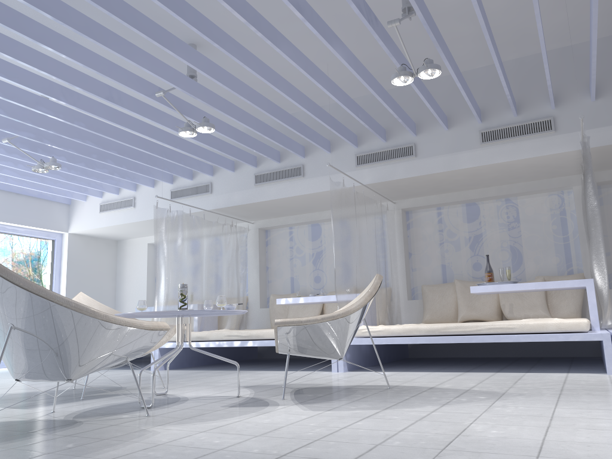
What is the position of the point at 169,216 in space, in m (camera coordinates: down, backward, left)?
(-0.15, -6.35, 1.64)

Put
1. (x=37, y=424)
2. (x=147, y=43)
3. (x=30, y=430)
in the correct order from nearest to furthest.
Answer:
(x=30, y=430) → (x=37, y=424) → (x=147, y=43)

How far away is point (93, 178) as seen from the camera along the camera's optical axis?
7108mm

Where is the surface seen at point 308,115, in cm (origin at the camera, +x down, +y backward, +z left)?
(-142, -658, -3)

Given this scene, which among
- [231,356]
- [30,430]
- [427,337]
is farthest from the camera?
[231,356]

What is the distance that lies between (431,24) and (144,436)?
3244 mm

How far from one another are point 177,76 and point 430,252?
3902mm

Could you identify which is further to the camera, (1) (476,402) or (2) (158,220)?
(2) (158,220)

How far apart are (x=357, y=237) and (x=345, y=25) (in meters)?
2.12

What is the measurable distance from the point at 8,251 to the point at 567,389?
9.16 m

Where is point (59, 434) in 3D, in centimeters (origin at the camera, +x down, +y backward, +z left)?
(88, -229, 106)

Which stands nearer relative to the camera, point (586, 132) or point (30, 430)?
point (30, 430)

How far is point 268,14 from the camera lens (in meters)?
4.57

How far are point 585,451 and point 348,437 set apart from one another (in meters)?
0.80

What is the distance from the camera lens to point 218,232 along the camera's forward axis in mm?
7149

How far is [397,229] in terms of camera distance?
6.88m

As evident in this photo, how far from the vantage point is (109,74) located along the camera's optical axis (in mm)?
4287

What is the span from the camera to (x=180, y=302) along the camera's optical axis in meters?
3.41

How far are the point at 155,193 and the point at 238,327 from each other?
2.25 meters

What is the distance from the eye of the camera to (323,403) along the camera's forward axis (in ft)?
9.64

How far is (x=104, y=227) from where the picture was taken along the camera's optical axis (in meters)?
8.01

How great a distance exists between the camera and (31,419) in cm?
273
